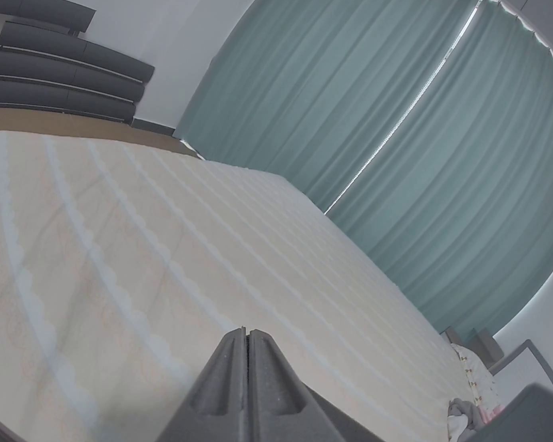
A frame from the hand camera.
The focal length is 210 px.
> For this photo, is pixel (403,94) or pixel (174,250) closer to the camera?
pixel (174,250)
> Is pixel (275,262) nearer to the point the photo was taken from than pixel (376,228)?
Yes
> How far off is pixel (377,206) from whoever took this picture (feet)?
4.3
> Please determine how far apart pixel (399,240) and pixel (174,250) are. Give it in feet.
4.6
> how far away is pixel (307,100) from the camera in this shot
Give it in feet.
4.6
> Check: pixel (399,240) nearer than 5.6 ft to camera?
Yes
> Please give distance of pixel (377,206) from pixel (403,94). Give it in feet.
2.5
